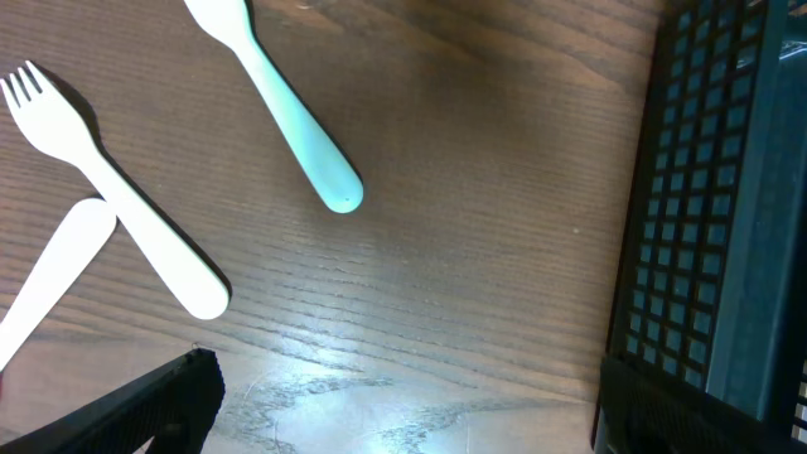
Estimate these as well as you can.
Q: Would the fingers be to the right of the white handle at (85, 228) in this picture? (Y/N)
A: Y.
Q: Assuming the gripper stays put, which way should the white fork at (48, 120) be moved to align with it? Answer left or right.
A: Right.
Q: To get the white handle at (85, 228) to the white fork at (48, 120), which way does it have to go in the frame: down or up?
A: Up.
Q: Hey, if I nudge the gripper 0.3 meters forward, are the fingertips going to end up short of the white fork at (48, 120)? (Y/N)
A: N.
